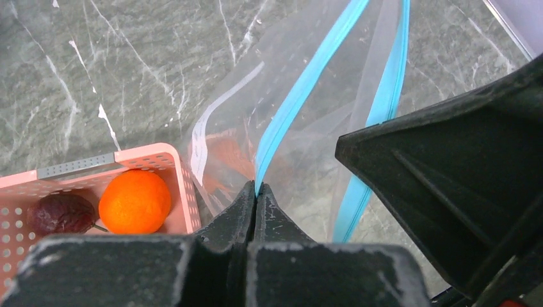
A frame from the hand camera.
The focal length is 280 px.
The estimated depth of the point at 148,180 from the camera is 0.303m.
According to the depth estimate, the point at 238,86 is 0.391m from the camera.
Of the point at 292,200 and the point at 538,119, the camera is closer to the point at 538,119.
